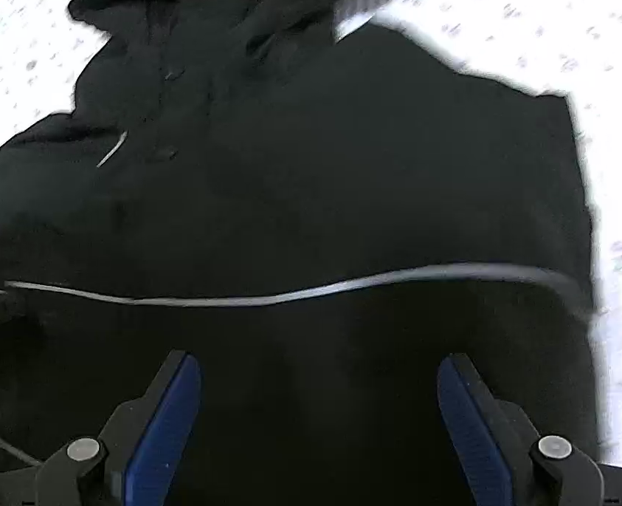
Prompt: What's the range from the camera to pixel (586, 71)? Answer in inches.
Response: Somewhere near 11.6 in.

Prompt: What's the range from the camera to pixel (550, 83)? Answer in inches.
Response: Somewhere near 11.8 in.

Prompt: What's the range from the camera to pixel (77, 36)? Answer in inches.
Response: Somewhere near 19.1 in.

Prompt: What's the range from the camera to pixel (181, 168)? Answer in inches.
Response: Somewhere near 13.0 in.

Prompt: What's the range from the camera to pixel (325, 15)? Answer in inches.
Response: Somewhere near 13.9 in.

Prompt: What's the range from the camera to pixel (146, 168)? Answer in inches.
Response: Somewhere near 13.4 in.

